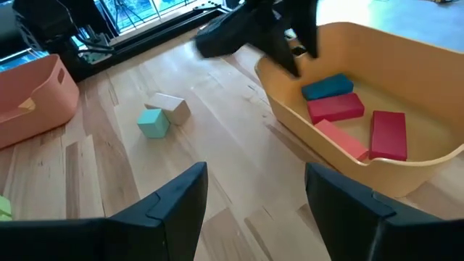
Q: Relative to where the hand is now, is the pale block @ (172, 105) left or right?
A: left
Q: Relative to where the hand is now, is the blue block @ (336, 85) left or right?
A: right
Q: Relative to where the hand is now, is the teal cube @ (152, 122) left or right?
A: left
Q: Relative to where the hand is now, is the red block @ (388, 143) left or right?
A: right
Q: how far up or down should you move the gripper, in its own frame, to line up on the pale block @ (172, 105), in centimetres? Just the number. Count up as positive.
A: -2.9
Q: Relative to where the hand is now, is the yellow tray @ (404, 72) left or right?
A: right
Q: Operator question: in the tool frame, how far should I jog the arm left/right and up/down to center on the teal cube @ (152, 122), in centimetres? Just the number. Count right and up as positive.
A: -12.5, -4.7
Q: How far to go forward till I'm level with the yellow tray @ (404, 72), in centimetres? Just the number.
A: 17.0
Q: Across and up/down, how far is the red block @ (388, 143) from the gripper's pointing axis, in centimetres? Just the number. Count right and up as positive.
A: 14.2, -3.9
